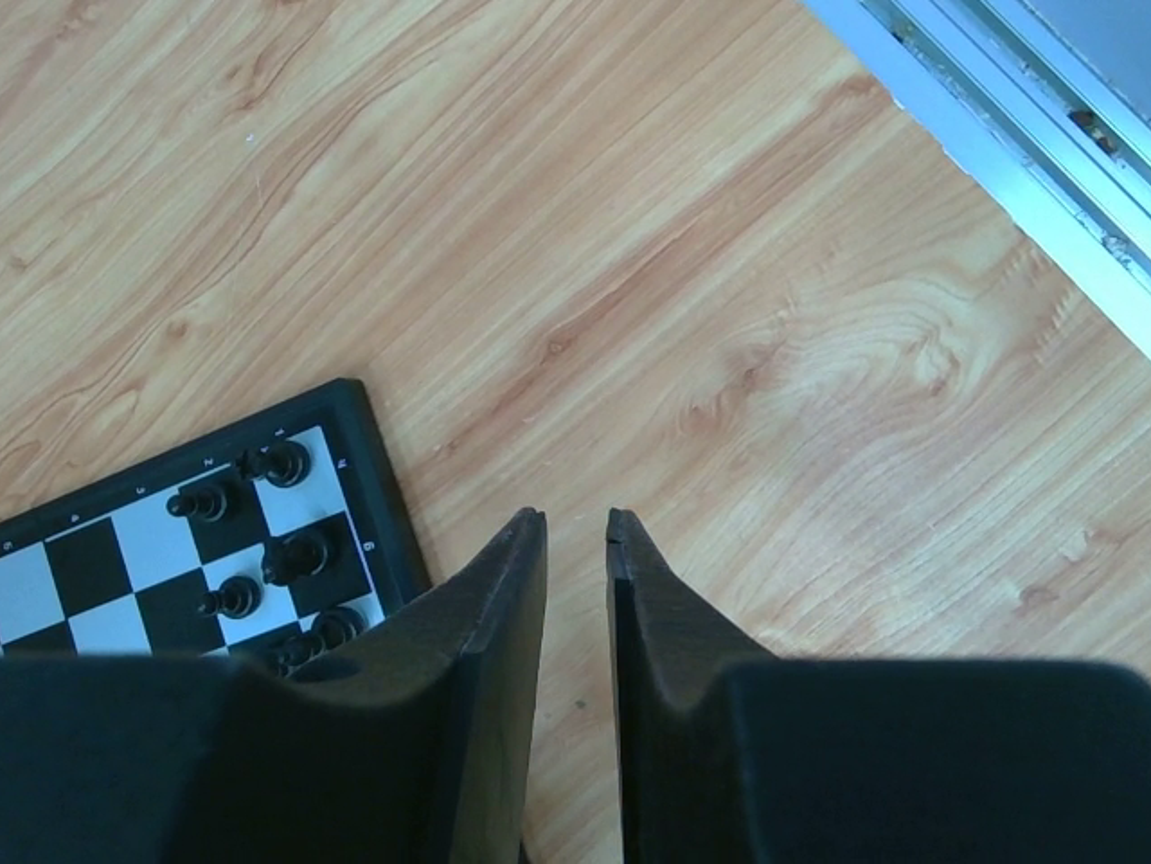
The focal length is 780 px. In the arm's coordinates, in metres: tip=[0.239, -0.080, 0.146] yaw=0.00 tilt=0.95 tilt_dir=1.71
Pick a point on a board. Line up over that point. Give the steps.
Board: at (87, 576)
Going straight down, the gripper lands at: (658, 507)
Offset right in the picture: about -0.222 m
Offset up in the picture: about -0.029 m
Picture right, in the arm's axes = (cos(yaw), sin(yaw)) = (cos(0.00), sin(0.00)) = (1.000, 0.000)
Picture up, in the arm's axes = (-sin(yaw), cos(yaw)) = (0.000, 1.000)
Move = offset right * picture right + offset up * picture up = -0.222 * (1.000, 0.000) + (-0.029) * (0.000, 1.000) = (-0.222, -0.029) m
Target = tip + move = (0.239, -0.080) + (-0.222, -0.029) = (0.017, -0.109) m
Length of the move = sqrt((-0.222)^2 + (-0.029)^2) = 0.224 m
Already lined up (within 0.02 m)? 0.224 >= 0.02, so no
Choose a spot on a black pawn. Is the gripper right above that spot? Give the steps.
Black pawn: at (229, 602)
Going straight down, the gripper lands at: (658, 507)
Offset right in the picture: about -0.156 m
Offset up in the picture: about -0.036 m
Picture right, in the arm's axes = (cos(yaw), sin(yaw)) = (cos(0.00), sin(0.00)) = (1.000, 0.000)
Picture up, in the arm's axes = (-sin(yaw), cos(yaw)) = (0.000, 1.000)
Move = offset right * picture right + offset up * picture up = -0.156 * (1.000, 0.000) + (-0.036) * (0.000, 1.000) = (-0.156, -0.036) m
Target = tip + move = (0.239, -0.080) + (-0.156, -0.036) = (0.083, -0.116) m
Length of the move = sqrt((-0.156)^2 + (-0.036)^2) = 0.160 m
Lined up (within 0.02 m)? 0.160 >= 0.02, so no
